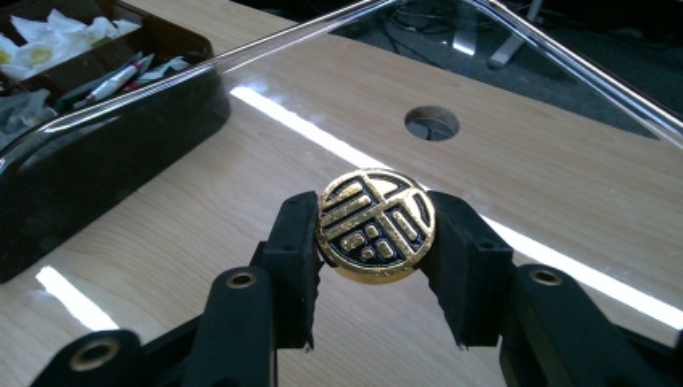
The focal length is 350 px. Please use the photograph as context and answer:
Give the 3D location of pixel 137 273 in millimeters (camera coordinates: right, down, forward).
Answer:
(-138, 54, 236)

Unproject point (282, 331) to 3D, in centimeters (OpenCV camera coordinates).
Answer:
(-1.2, 2.9, 7.3)

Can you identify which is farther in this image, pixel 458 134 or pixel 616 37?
pixel 616 37

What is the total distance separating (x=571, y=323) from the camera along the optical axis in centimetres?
5.4

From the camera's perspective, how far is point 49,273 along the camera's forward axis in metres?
0.237

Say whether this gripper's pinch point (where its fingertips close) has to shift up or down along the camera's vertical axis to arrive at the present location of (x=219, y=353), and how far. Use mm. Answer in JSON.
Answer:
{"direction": "down", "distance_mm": 16}

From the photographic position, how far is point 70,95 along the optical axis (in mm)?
278

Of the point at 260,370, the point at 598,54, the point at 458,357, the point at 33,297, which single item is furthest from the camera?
the point at 598,54

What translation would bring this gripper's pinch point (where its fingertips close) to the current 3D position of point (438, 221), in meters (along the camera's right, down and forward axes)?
(0.015, 0.000, -0.028)

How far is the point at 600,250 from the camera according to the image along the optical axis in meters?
0.237

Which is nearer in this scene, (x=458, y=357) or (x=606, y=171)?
(x=458, y=357)

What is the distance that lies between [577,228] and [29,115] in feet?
1.337

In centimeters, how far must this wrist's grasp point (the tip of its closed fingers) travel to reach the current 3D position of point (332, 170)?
17.9

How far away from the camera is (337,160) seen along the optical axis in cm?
29.6

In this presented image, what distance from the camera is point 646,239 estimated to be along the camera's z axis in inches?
9.52

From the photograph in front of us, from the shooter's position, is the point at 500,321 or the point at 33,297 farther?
the point at 33,297

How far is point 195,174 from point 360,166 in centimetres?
13.6

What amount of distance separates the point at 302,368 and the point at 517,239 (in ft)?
0.549

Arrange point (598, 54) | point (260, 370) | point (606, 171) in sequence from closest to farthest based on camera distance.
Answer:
point (260, 370) < point (606, 171) < point (598, 54)

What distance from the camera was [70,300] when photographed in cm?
22.5

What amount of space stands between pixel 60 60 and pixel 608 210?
479 millimetres

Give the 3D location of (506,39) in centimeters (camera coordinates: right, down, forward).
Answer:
(79.8, -74.0, 167.5)

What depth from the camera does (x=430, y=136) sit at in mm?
312

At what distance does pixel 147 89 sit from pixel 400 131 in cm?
20.6

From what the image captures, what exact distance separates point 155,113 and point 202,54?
7.8 cm

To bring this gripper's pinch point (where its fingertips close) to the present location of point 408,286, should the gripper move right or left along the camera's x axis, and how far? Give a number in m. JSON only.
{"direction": "right", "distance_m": 0.035}

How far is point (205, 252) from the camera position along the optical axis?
24.4 centimetres
